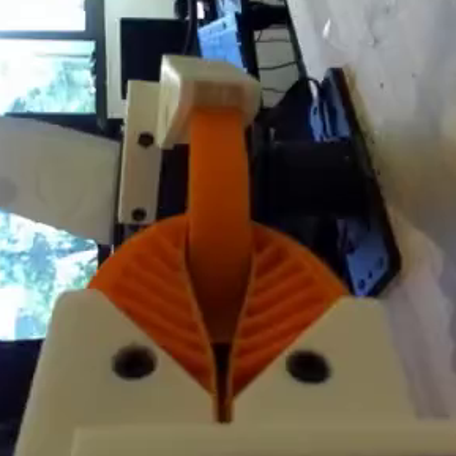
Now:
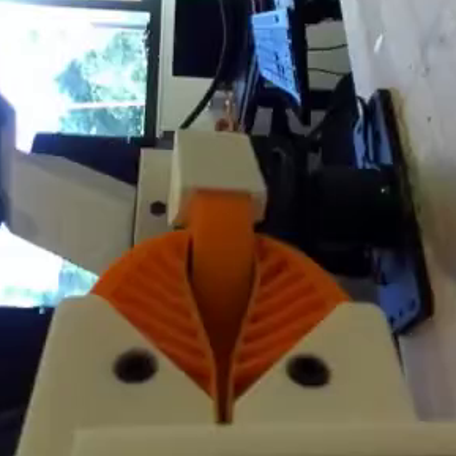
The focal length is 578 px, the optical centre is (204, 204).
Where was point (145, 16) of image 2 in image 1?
[90, 45]
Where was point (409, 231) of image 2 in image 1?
[372, 193]
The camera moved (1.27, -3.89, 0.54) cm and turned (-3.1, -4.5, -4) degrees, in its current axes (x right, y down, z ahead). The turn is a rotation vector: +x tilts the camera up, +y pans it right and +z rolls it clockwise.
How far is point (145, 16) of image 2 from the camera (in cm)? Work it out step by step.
Same point in image 1: (90, 45)
Lens distortion: small
With the camera's turn undone = (90, 45) rotated by (3.1, 4.5, 4) degrees = (147, 7)
Parallax in y = 7 − 16 = -9 px, too small to triangulate
Depth by eye ≈ 229.0 cm
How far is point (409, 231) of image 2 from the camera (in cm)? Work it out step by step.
Same point in image 1: (372, 193)
Lens distortion: small
With the camera's turn undone = (372, 193) rotated by (3.1, 4.5, 4) degrees = (424, 175)
Parallax in y = 175 − 231 = -56 px
Pixels from centre = 175 − 204 = -29 px
Depth = (focal length × move down − pixels from centre × move ahead) / parallax = (578 × (-3.89) − (-29) × 0.54) / (-56) = (-2248.42 − (-15.66)) / (-56) = -2232.76 / (-56) = 39.9 cm
